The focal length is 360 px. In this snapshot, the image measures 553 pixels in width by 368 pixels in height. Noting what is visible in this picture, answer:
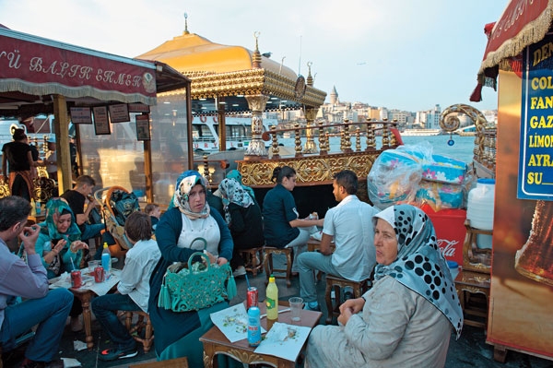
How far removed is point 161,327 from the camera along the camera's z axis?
2.71 metres

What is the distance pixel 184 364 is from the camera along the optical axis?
7.03 ft

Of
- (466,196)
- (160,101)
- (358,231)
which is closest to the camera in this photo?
(358,231)

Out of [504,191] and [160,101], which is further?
[160,101]

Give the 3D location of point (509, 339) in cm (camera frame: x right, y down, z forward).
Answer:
(197, 132, 307)

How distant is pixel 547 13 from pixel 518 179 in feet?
4.41

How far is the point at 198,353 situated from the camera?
8.77 ft

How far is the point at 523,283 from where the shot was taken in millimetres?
2992

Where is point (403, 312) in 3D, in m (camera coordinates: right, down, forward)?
(0.64, 0.65, 1.83)

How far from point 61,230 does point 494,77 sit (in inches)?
193

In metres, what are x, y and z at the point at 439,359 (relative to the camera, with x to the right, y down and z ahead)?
(0.87, 0.94, 1.94)

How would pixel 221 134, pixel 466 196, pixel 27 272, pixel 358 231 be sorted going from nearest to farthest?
pixel 27 272 < pixel 358 231 < pixel 466 196 < pixel 221 134

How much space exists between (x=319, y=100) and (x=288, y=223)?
9.20m

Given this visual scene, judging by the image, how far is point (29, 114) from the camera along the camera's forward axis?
9.53m

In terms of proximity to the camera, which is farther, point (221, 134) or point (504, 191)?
point (221, 134)

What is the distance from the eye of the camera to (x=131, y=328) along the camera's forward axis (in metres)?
3.60

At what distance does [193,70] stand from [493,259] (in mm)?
8850

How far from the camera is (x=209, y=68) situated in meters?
9.85

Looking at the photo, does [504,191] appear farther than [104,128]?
No

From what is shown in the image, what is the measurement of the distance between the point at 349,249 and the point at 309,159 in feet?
14.9

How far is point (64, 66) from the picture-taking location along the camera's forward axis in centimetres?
496

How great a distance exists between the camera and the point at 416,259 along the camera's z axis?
6.33 feet

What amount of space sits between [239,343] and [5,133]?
24.4m
